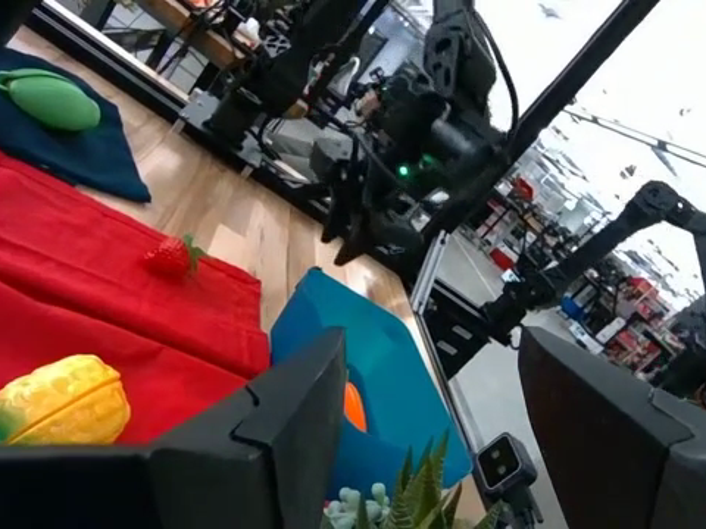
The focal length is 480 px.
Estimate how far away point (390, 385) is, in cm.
45.4
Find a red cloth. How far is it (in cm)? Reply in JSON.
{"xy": [44, 293], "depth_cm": 28.5}
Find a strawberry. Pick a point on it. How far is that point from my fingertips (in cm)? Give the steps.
Where the fingertips would meet: at (442, 352), depth ≈ 11.0 cm
Strawberry: at (171, 259), depth ≈ 38.6 cm
Forward = object depth − fingertip depth = 38.6 − 11.0 = 27.6 cm
Right of the fingertips ≈ -19.4 cm
Down from the fingertips ≈ -2.7 cm
Total distance = √(forward² + right² + down²) = √(27.6² + (-19.4)² + (-2.7)²) = 33.8 cm
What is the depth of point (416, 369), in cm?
44.1
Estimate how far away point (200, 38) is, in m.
1.688
